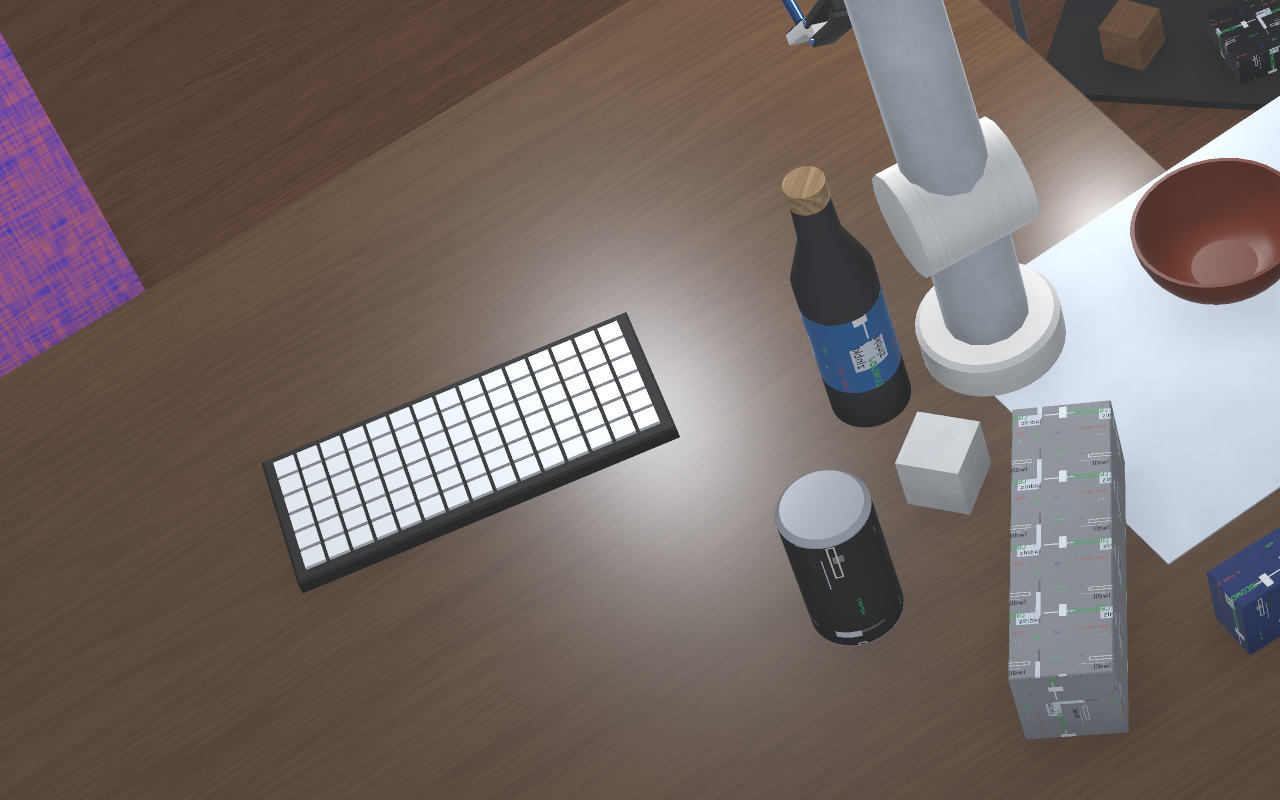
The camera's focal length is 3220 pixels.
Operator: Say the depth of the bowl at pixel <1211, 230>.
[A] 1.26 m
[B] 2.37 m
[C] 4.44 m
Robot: B
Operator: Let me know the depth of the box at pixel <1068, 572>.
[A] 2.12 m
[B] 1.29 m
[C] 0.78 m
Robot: A
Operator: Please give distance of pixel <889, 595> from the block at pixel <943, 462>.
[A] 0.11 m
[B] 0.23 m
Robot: A
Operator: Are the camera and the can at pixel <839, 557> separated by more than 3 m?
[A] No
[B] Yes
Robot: A
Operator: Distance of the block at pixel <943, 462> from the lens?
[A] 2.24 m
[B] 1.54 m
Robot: A
